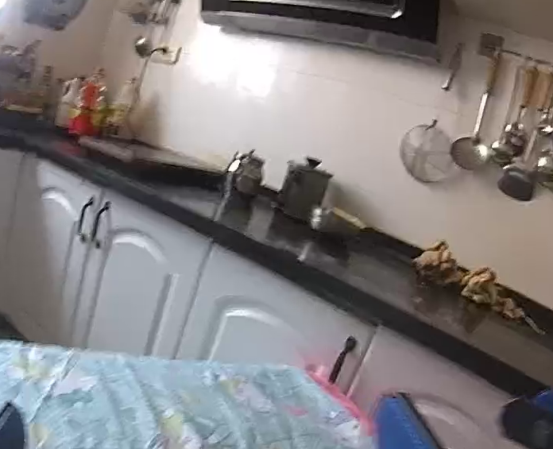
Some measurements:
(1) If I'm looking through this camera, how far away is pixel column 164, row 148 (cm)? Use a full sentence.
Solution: The camera is separated from pixel column 164, row 148 by 183.3cm.
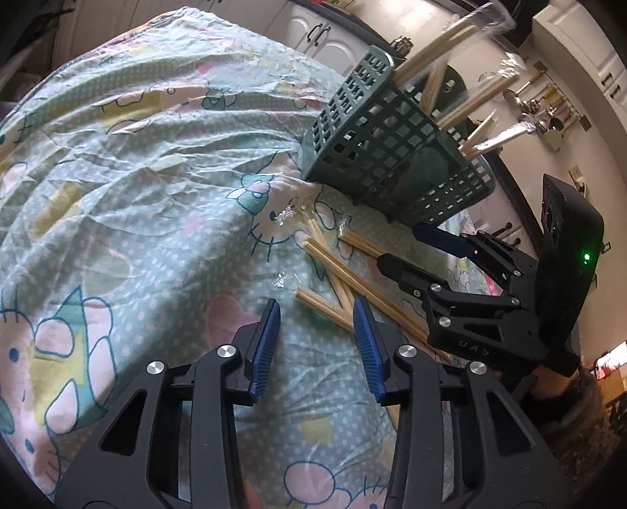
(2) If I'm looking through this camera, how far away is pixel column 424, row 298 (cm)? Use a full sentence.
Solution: The camera is separated from pixel column 424, row 298 by 13.8cm.
